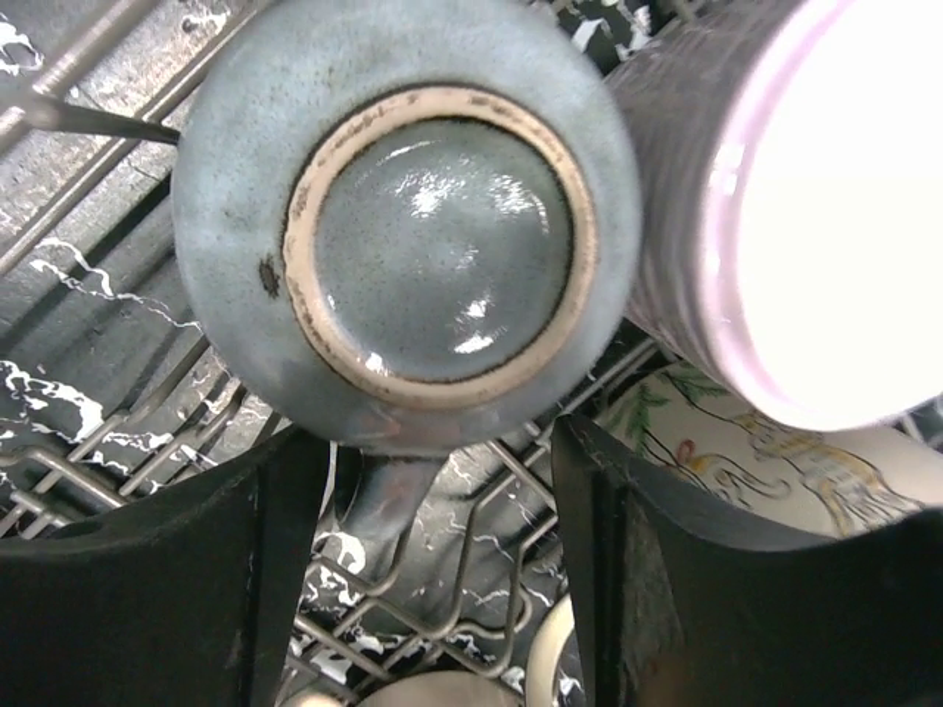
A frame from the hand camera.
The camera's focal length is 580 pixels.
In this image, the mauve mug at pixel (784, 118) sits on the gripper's right.
